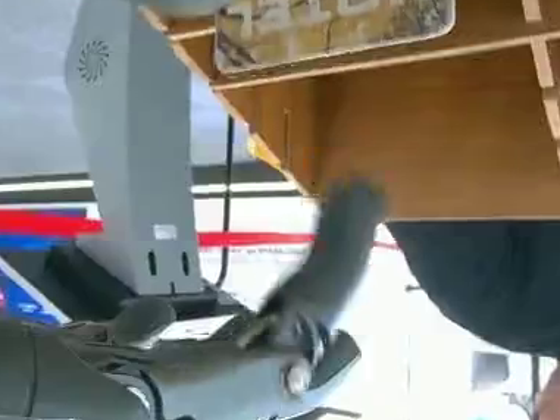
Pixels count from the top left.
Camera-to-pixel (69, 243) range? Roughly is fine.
53 inches
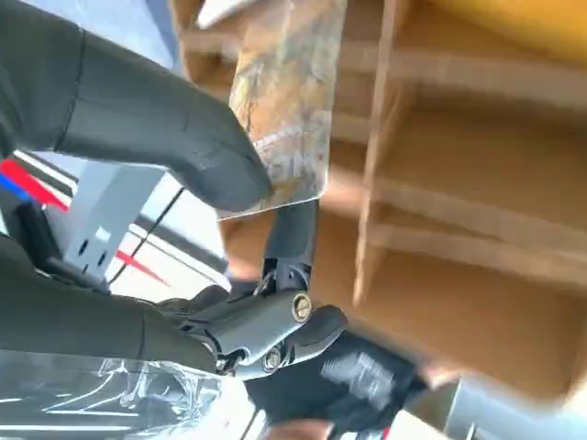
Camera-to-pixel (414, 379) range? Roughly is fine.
38 inches
